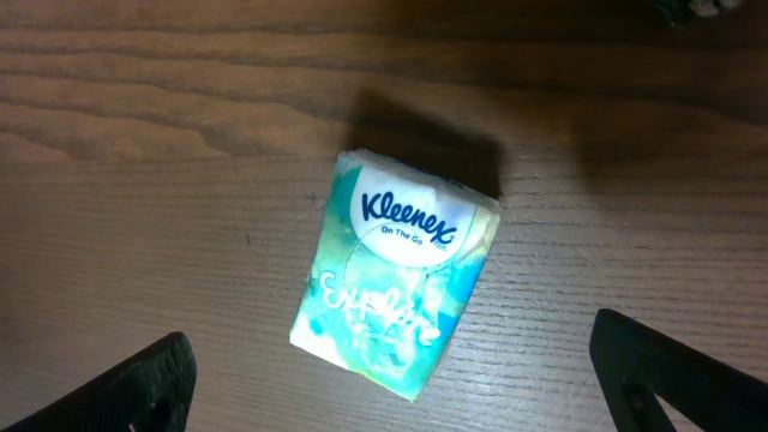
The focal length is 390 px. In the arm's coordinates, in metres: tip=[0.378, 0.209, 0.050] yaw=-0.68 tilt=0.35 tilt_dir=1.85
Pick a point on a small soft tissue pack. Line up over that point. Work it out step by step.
Small soft tissue pack: pixel (409, 223)
Where the gripper would land: (403, 312)
Error right in the picture ≈ 0.001 m
Error up in the picture ≈ 0.028 m
Picture right, in the arm's axes = (cos(yaw), sin(yaw)) = (cos(-0.68), sin(-0.68)) = (0.778, -0.629)
Picture up, in the arm's axes = (-sin(yaw), cos(yaw)) = (0.629, 0.778)
Move = error right * picture right + error up * picture up = 0.001 * (0.778, -0.629) + 0.028 * (0.629, 0.778) = (0.018, 0.021) m
Goal = tip + move = (0.378, 0.209) + (0.018, 0.021) = (0.396, 0.230) m
Length of the move = sqrt(0.018^2 + 0.021^2) = 0.028 m
Lined up already (within 0.02 m)? 0.028 >= 0.02, so no
